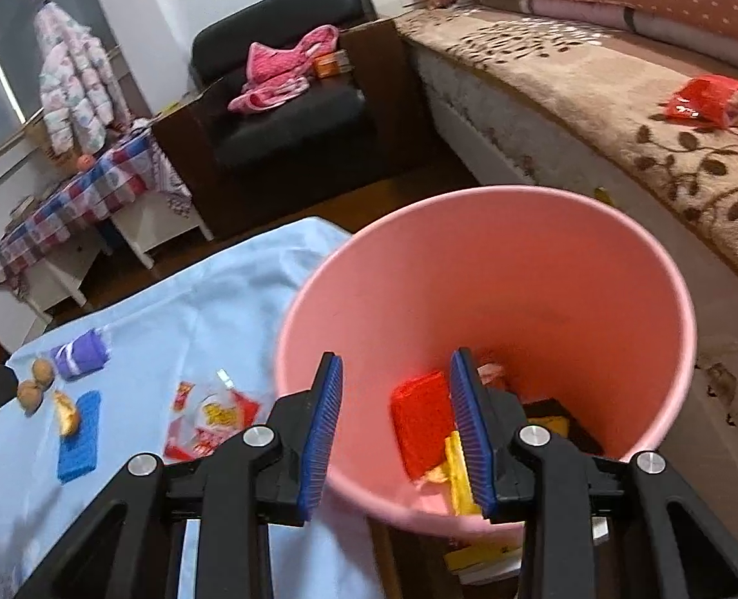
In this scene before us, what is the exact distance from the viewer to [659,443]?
0.115 meters

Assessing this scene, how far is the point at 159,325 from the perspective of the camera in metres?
0.350

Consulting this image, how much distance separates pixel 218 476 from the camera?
0.224 ft

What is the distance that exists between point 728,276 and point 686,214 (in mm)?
65

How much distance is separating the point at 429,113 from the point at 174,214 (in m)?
1.062

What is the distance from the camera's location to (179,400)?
23.4cm

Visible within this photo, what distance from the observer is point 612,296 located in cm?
22.6

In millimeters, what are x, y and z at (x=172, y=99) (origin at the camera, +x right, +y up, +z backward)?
(-1006, 965, -1625)

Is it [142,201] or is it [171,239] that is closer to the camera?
[142,201]

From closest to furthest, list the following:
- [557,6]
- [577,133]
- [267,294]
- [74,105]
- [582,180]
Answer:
[267,294]
[577,133]
[582,180]
[557,6]
[74,105]

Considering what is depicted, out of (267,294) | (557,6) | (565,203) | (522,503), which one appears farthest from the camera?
(557,6)

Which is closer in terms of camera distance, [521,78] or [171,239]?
[521,78]

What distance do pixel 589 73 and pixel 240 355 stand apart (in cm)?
52.9

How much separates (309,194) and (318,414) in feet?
4.508

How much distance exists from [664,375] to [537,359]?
0.191 metres

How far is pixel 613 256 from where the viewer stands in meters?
0.214

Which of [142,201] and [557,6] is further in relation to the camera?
[142,201]

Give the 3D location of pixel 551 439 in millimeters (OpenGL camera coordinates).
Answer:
(38, -31, -75)

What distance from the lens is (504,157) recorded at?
0.715 m

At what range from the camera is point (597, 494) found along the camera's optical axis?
64 mm

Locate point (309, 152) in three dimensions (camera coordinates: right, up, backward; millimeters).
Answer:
(-206, 494, -1271)

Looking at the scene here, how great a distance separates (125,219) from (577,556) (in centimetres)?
179.3

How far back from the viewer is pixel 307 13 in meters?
1.356
